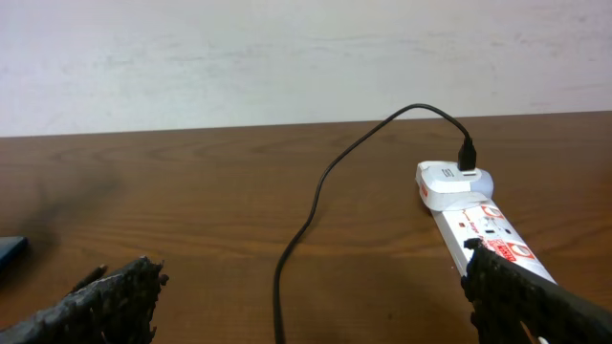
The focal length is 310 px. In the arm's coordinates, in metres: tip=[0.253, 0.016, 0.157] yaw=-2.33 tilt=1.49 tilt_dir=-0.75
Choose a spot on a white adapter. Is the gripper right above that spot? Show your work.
White adapter: pixel (455, 190)
Spot straight below the gripper: below the image
Error right in the image ≈ 0.149 m
Error up in the image ≈ 0.205 m
Image right, in the arm's axes = (cos(yaw), sin(yaw)) = (cos(-2.33), sin(-2.33)) = (-0.688, -0.725)
Image up, in the arm's axes = (-sin(yaw), cos(yaw)) = (0.725, -0.688)
Move = error right × image right + error up × image up = 0.149 × (-0.688, -0.725) + 0.205 × (0.725, -0.688) = (0.046, -0.249) m
New position = tip + move = (0.253, 0.016) + (0.046, -0.249) = (0.299, -0.233) m
Length of the move = √(0.046² + (-0.249)²) = 0.253 m
Lined up (within 0.02 m)? 0.253 ≥ 0.02, so no
